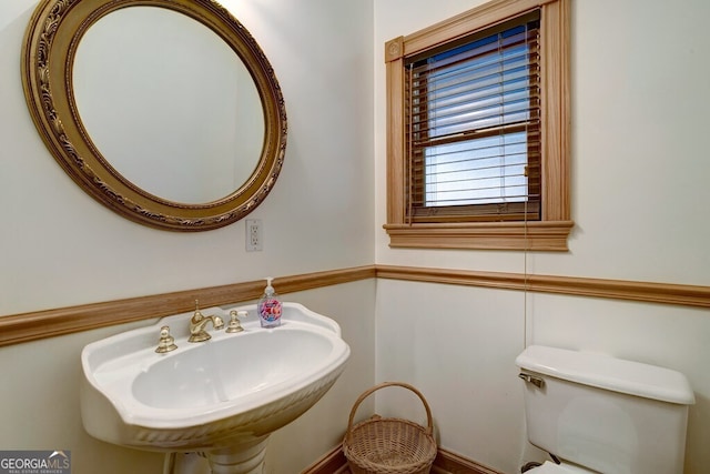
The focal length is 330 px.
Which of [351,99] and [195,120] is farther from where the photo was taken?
[351,99]

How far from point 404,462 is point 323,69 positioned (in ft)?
5.99

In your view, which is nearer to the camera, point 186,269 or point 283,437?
point 186,269

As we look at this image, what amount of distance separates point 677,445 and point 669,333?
0.34 metres

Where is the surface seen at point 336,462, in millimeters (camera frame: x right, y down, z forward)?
(-85, 1040, 1510)

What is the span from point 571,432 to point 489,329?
17.7 inches

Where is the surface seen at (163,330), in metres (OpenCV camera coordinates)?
(-0.53, 0.26, 0.90)

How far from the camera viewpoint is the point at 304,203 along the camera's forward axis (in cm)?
139

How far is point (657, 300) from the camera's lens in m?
1.08

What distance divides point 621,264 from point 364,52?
1497 mm

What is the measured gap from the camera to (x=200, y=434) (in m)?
0.58

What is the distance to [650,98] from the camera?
1.10 metres

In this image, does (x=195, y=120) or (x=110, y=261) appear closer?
(x=110, y=261)

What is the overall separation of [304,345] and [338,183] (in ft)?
2.58

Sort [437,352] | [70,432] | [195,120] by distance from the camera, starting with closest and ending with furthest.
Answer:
[70,432] → [195,120] → [437,352]

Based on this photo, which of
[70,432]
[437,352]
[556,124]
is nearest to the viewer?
[70,432]

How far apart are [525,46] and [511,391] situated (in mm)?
1436

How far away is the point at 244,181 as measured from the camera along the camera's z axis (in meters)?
1.18

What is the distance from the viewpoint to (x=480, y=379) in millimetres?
1435

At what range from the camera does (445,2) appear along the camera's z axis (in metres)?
1.54

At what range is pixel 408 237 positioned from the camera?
1646 mm

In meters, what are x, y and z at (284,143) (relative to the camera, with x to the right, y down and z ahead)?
(-0.27, -0.36, 1.26)

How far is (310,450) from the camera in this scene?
1.41 metres
